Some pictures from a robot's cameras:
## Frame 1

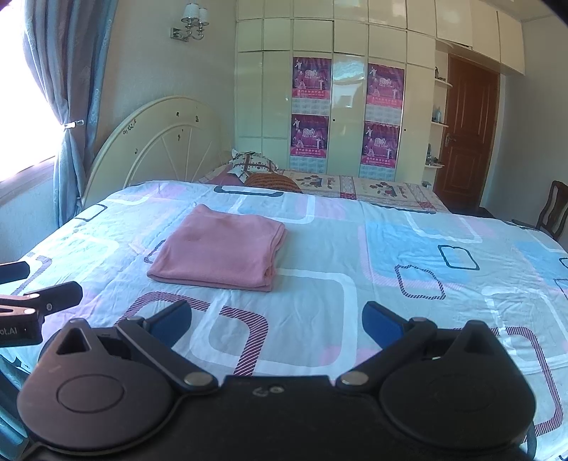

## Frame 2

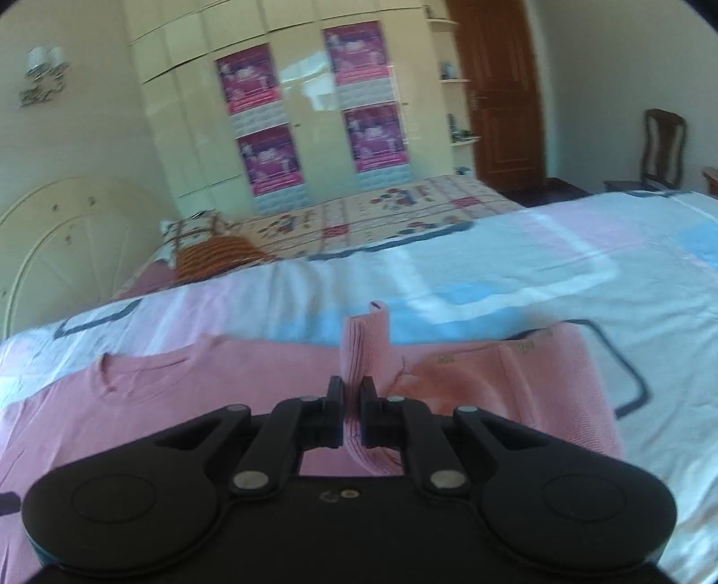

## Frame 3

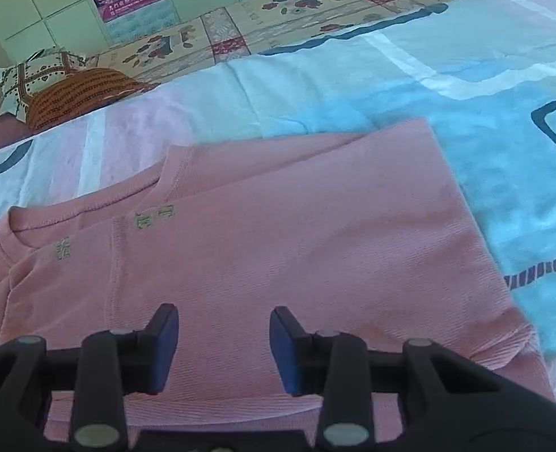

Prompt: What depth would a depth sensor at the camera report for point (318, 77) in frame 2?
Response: about 184.9 cm

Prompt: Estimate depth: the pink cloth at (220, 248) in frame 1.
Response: about 56.0 cm

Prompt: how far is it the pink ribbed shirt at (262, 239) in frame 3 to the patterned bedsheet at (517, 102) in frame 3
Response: about 24.3 cm

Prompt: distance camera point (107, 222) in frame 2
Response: about 135.5 cm

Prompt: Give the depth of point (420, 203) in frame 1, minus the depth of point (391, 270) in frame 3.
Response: 152.6 cm

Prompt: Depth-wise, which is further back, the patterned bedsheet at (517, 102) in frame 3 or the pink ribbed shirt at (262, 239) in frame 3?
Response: the patterned bedsheet

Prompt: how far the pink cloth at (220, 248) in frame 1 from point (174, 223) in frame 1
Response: about 23.0 cm

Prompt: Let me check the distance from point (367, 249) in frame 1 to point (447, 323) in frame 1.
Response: about 27.6 cm

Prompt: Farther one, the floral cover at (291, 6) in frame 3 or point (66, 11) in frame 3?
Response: point (66, 11) in frame 3

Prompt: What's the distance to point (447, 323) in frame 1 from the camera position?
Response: about 39.7 cm

